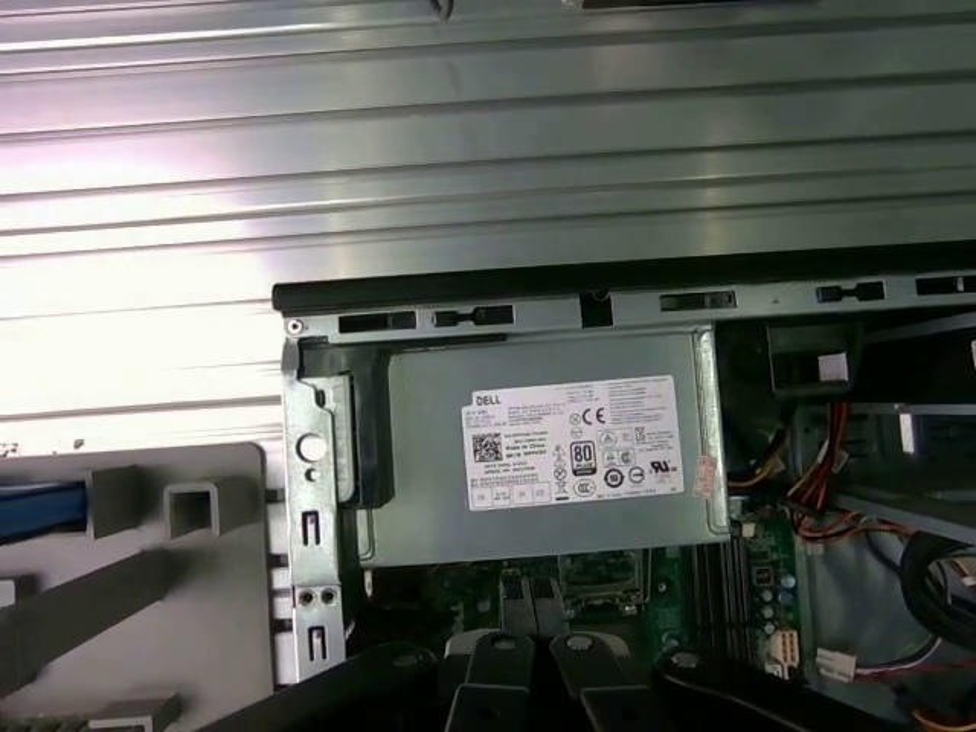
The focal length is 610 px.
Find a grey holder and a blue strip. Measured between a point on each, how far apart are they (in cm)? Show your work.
Grey holder: at (92, 615), depth ≈ 29.5 cm
Blue strip: at (34, 511), depth ≈ 29.4 cm
Gap across the image ≈ 5.9 cm
Depth gap = 29.5 − 29.4 = 0.1 cm
Distance = √(gap across the image² + depth gap²) = √(5.9² + 0.1²) = 5.9 cm
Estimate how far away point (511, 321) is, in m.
0.210
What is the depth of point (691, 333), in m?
0.219
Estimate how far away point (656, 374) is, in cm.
21.8
